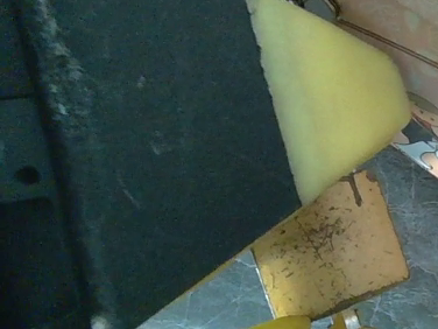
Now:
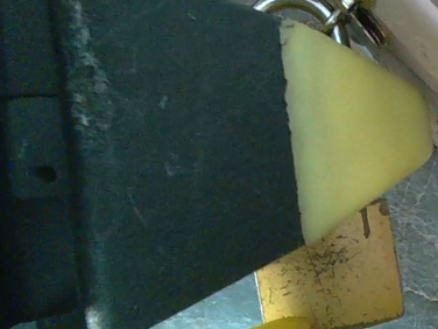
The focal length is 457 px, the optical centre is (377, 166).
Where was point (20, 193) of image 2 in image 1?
moved
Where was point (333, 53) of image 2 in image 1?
moved
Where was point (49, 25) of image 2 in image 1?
moved
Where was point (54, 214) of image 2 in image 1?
moved
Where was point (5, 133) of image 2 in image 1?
out of view
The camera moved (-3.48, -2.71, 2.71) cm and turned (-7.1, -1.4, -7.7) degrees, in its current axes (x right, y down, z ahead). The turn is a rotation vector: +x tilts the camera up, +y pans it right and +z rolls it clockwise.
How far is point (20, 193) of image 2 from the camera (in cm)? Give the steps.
In image 1: it moved, so can't triangulate
Depth ≈ 6.7 cm
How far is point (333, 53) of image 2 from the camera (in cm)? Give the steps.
In image 1: it moved, so can't triangulate
Depth ≈ 7.5 cm
